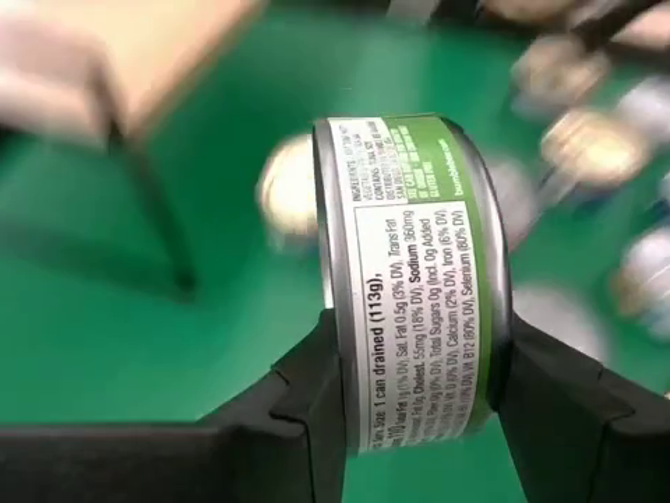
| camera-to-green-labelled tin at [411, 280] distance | 8.2 centimeters |
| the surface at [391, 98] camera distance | 49.3 centimeters |
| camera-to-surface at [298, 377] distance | 7.2 centimeters |
